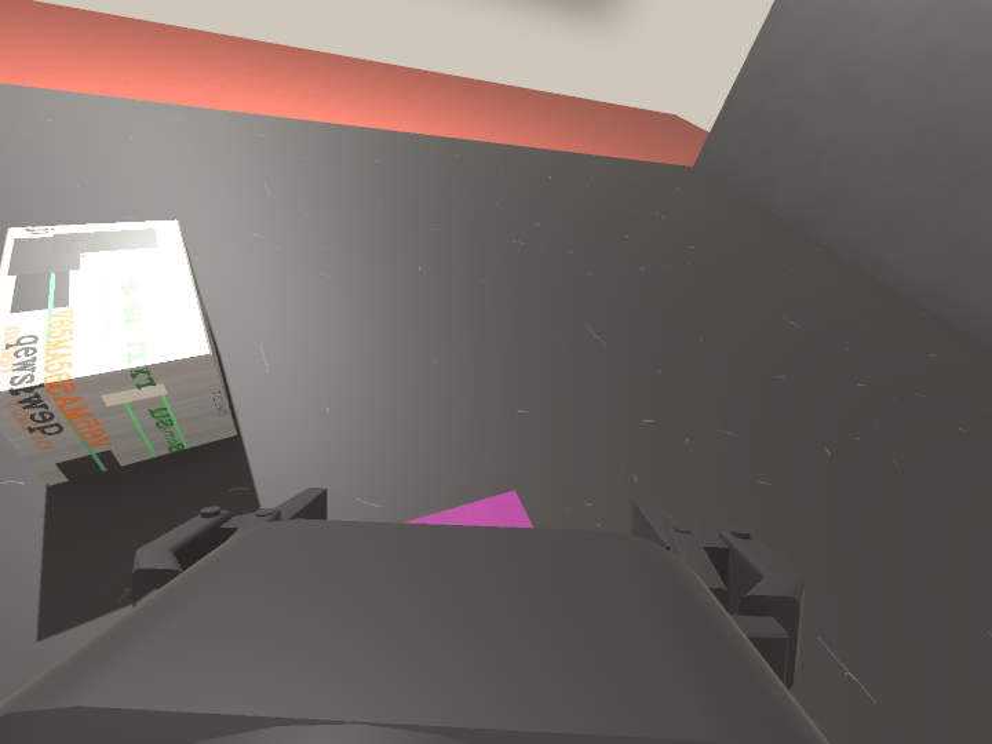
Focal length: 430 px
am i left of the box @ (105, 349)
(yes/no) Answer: no
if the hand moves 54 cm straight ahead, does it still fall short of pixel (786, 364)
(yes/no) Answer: no
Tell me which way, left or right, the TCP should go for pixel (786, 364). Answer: right
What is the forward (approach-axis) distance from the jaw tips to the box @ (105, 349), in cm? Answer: 1.7 cm
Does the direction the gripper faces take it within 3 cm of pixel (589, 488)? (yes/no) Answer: no
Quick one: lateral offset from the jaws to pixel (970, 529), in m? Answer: right 0.288 m
